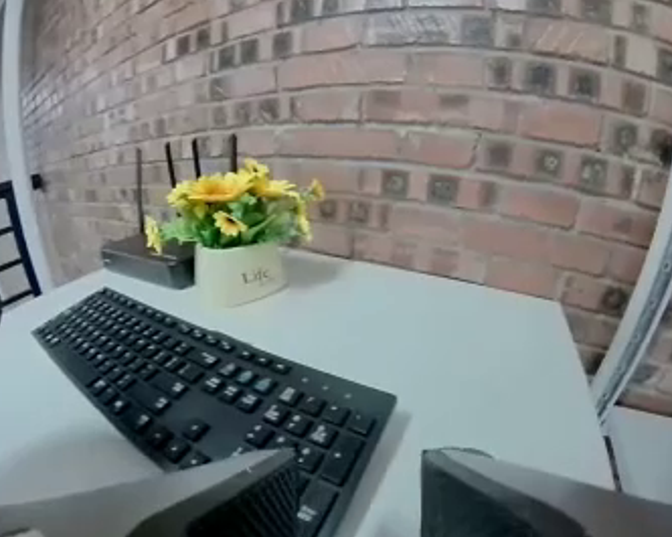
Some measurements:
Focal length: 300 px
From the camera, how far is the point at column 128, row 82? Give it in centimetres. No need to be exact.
roughly 72 cm

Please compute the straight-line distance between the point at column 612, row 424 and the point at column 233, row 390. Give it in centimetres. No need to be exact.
roughly 56 cm

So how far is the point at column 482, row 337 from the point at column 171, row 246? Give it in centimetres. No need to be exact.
roughly 50 cm

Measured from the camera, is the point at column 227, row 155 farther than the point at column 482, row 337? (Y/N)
Y

